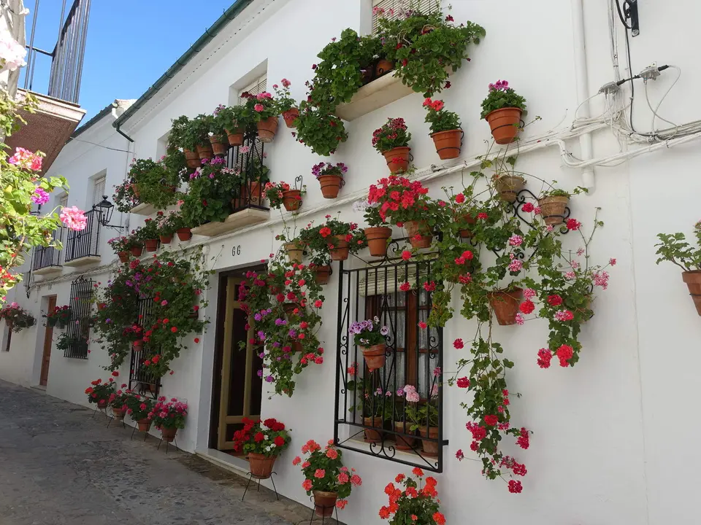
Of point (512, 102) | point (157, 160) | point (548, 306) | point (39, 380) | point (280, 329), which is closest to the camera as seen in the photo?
point (548, 306)

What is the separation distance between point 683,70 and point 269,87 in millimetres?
4816

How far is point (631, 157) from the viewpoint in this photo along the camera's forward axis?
3.16m

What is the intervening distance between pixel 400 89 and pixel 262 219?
2417 millimetres

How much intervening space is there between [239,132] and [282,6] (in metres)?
1.68

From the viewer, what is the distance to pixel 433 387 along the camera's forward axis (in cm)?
423

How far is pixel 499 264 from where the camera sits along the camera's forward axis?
3503 mm

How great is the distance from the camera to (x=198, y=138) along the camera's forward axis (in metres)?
7.12

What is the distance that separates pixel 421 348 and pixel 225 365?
143 inches

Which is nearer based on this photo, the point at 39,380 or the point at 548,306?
the point at 548,306

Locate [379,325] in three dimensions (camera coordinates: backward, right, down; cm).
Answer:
(-476, 26, 57)

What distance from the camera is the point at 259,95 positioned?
6.17m

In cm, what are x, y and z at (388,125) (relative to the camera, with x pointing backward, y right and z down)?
(-462, 33, -119)

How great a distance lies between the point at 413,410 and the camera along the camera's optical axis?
14.1 feet

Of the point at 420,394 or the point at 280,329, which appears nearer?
the point at 420,394

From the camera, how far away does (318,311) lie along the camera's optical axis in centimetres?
536

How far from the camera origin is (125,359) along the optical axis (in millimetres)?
9271

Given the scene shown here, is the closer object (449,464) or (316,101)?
(449,464)

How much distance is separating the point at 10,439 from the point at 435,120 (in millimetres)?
7636

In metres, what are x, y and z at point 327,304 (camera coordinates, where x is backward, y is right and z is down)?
(-5.27, -0.23, 0.42)

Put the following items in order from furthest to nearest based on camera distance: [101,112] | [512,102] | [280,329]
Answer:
[101,112]
[280,329]
[512,102]

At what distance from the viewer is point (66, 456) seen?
22.6 ft

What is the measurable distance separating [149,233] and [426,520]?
656 cm
